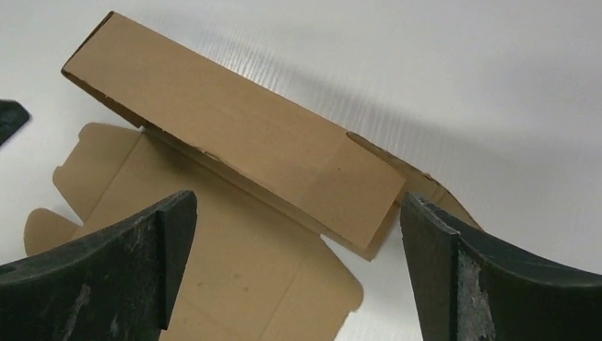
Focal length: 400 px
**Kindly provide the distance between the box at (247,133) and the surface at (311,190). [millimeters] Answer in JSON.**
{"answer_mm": 47}

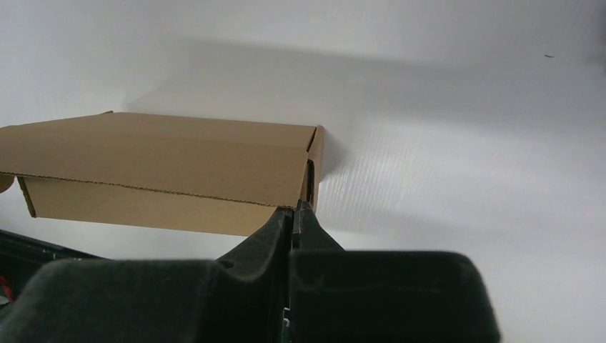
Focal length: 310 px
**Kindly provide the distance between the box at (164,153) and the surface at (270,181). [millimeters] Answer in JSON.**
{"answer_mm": 62}

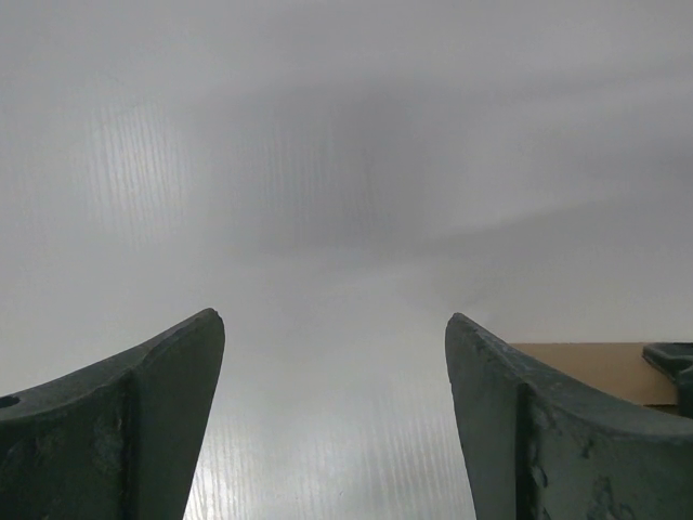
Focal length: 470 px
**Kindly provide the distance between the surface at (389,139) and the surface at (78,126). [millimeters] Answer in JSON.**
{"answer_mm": 203}

